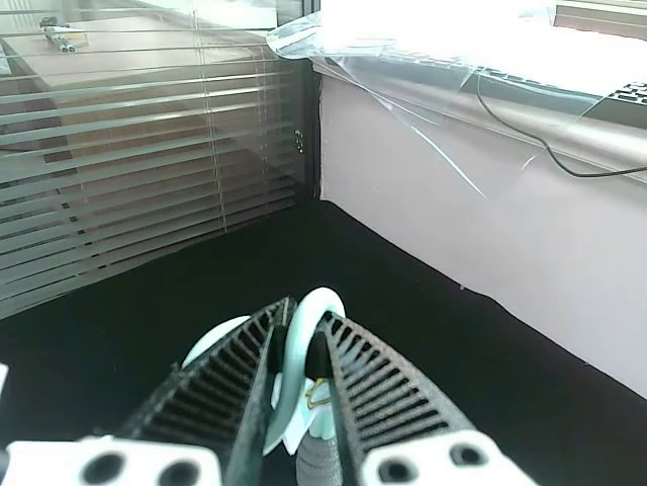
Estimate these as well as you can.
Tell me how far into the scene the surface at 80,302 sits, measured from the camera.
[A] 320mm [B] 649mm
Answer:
B
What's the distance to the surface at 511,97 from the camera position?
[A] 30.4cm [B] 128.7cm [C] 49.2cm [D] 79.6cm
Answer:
C
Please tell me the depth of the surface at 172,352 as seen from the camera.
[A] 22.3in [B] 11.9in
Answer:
A
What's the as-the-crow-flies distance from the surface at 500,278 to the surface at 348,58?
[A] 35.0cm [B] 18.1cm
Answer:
A
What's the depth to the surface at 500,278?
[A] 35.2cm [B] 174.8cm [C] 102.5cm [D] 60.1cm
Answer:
D
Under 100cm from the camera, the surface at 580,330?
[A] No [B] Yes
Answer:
B
